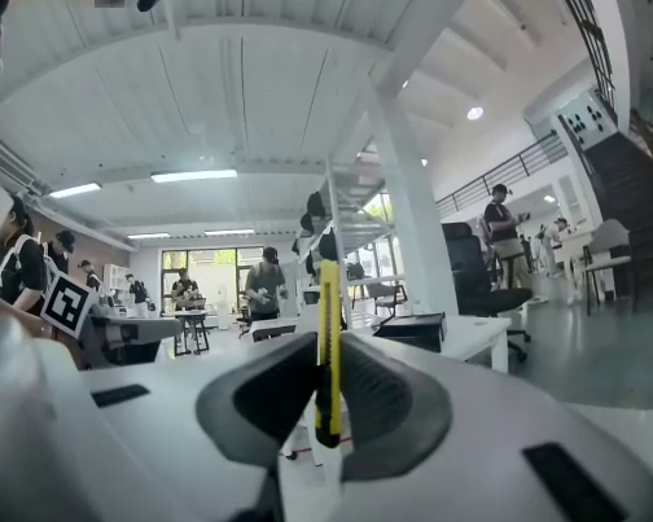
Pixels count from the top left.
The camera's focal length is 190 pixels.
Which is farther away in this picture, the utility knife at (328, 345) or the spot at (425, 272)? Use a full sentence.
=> Between the utility knife at (328, 345) and the spot at (425, 272), the more distant from the lens is the spot at (425, 272).
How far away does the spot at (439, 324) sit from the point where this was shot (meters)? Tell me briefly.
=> The spot at (439, 324) appears at a camera distance of 0.620m.
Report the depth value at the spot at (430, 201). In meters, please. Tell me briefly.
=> The spot at (430, 201) is at a depth of 1.225m.
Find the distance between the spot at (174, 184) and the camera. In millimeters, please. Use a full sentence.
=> The range from the camera to the spot at (174, 184) is 2700mm.
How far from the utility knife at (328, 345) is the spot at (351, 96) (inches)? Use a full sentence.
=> As the crow flies, the spot at (351, 96) to the utility knife at (328, 345) is 93.3in.
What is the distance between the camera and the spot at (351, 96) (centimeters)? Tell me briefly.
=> The spot at (351, 96) appears at a camera distance of 163.6cm.
